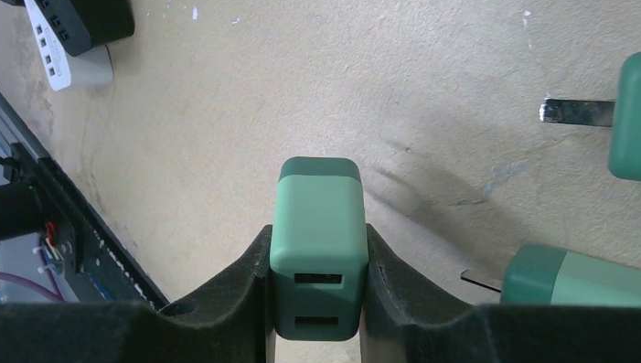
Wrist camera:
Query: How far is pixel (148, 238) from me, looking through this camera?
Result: 33.2cm
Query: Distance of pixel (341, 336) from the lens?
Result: 11.9cm
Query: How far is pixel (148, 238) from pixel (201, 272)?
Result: 7.7cm
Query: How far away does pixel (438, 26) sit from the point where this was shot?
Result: 14.1cm
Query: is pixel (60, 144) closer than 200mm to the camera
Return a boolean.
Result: false
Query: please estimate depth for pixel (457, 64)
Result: 14.0cm
